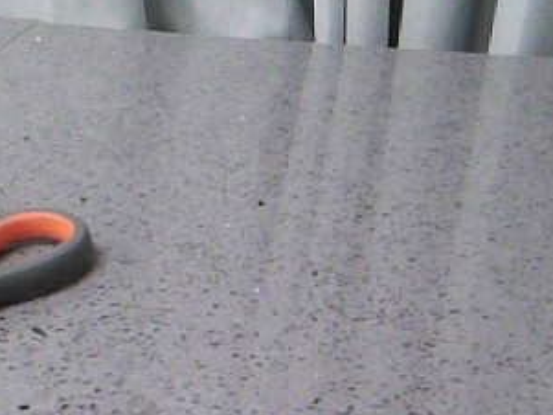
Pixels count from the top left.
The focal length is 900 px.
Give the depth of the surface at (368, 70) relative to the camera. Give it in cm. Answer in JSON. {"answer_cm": 55.7}
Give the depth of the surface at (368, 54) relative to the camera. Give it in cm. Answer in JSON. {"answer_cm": 59.1}
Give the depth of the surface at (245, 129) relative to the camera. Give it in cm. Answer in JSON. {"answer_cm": 45.3}
